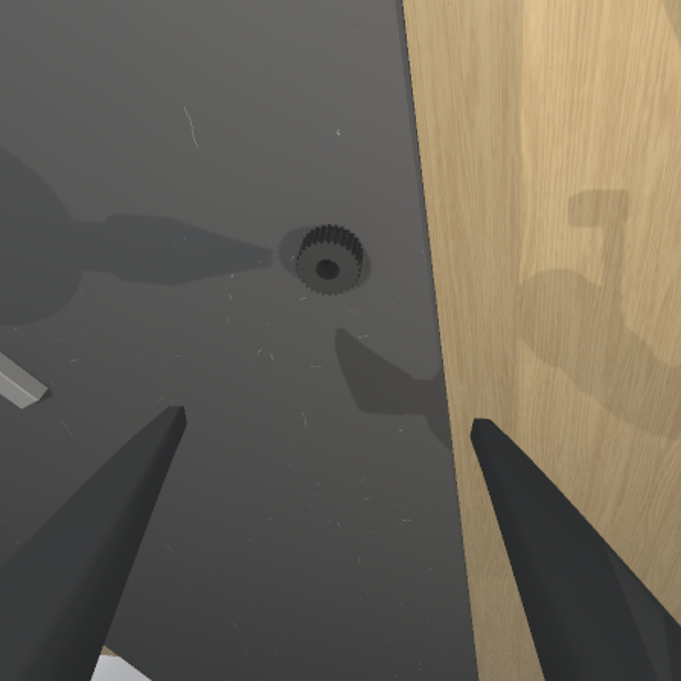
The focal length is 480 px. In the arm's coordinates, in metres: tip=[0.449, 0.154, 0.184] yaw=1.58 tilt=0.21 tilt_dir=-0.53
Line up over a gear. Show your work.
Gear: pixel (328, 271)
Where the gripper would land: (360, 225)
Error right in the image ~ -0.015 m
Error up in the image ~ -0.023 m
Image right, in the arm's axes = (cos(yaw), sin(yaw)) = (cos(1.58), sin(1.58)) = (-0.009, 1.000)
Image up, in the arm's axes = (-sin(yaw), cos(yaw)) = (-1.000, -0.009)
Move = error right * image right + error up * image up = -0.015 * (-0.009, 1.000) + (-0.023) * (-1.000, -0.009) = (0.023, -0.015) m
Goal = tip + move = (0.449, 0.154) + (0.023, -0.015) = (0.472, 0.139) m
Distance to move = sqrt(0.023**2 + (-0.015)**2) = 0.027 m
Lined up to begin with (within 0.02 m)? 0.027 >= 0.02, so no
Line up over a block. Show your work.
Block: pixel (11, 380)
Where the gripper would land: (360, 225)
Error right in the image ~ -0.240 m
Error up in the image ~ -0.138 m
Image right, in the arm's axes = (cos(yaw), sin(yaw)) = (cos(1.58), sin(1.58)) = (-0.009, 1.000)
Image up, in the arm's axes = (-sin(yaw), cos(yaw)) = (-1.000, -0.009)
Move = error right * image right + error up * image up = -0.240 * (-0.009, 1.000) + (-0.138) * (-1.000, -0.009) = (0.140, -0.239) m
Goal = tip + move = (0.449, 0.154) + (0.140, -0.239) = (0.589, -0.085) m
Distance to move = sqrt(0.140**2 + (-0.239)**2) = 0.277 m
Lined up to begin with (within 0.02 m)? 0.277 >= 0.02, so no
